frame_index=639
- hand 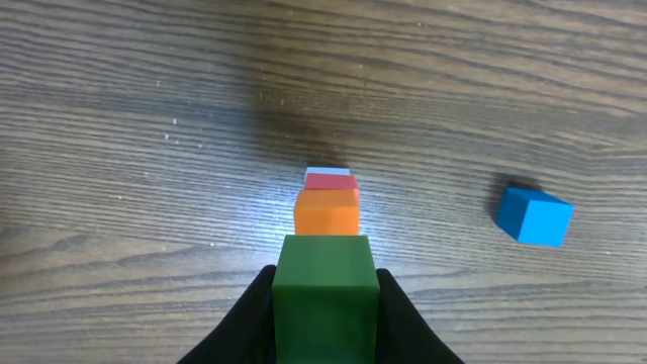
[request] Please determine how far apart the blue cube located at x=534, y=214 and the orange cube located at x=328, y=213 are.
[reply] 12.9 centimetres.
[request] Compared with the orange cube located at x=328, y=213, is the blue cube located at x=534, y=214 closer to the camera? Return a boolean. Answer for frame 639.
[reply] False
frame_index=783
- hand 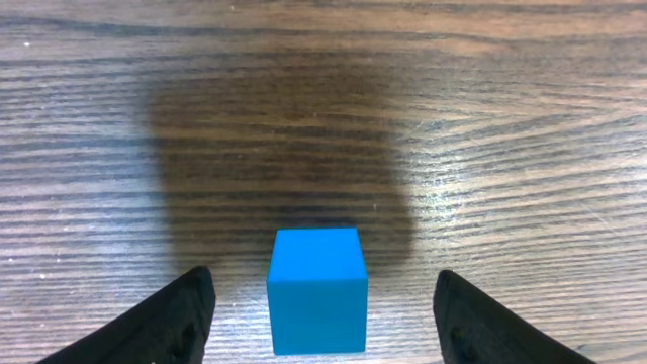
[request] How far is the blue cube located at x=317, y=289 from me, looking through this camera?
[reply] 8.4 centimetres.
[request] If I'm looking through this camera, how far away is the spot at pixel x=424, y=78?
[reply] 9.2 centimetres.
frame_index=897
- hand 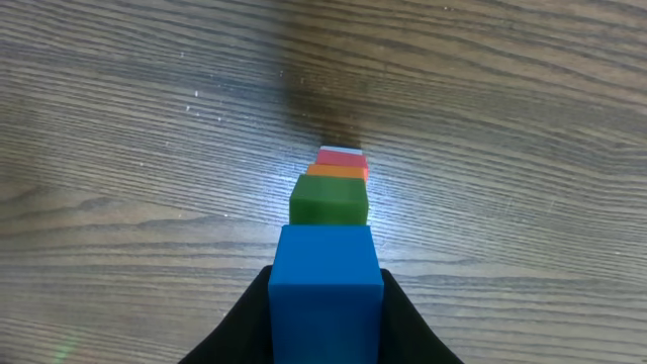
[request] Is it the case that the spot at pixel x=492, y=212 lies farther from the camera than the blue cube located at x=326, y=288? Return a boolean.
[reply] True
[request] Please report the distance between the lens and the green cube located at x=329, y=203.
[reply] 11.0 centimetres.
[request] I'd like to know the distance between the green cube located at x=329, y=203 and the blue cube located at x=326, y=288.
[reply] 3.9 centimetres.
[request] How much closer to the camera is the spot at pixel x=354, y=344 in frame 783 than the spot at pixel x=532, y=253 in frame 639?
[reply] 12.9 centimetres.
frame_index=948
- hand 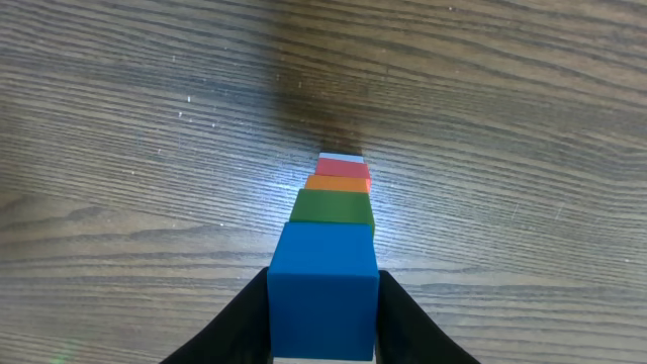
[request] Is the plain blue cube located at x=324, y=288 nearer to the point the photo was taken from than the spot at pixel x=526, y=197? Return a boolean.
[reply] True
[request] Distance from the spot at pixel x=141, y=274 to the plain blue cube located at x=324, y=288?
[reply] 20.7 centimetres.
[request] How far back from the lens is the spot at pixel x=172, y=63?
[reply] 18.7 centimetres.
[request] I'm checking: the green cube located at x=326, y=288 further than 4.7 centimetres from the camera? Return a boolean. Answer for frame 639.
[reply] True
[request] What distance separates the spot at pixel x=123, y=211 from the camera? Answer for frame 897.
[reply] 23.0 centimetres.
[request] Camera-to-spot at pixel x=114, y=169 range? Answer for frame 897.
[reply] 22.1 centimetres.
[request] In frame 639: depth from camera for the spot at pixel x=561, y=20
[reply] 18.3 centimetres.
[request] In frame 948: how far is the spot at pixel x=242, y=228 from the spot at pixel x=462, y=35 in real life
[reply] 17.2 centimetres.
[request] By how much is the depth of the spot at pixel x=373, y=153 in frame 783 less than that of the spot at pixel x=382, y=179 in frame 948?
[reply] 10.4 centimetres.
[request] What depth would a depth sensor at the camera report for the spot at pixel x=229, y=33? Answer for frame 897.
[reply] 19.1 centimetres.
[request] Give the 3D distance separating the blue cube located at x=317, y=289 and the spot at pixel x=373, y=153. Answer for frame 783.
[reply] 4.2 centimetres.
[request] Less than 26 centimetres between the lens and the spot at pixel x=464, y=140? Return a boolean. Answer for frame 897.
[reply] True
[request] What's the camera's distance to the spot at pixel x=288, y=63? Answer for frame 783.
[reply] 8.9 centimetres.
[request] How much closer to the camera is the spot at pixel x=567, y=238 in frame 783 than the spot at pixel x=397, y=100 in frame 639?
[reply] 8.3 centimetres.
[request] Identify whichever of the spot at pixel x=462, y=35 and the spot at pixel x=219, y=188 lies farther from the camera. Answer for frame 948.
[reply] The spot at pixel x=219, y=188.
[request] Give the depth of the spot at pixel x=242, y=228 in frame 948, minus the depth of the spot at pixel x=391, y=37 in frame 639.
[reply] 3.2 centimetres.
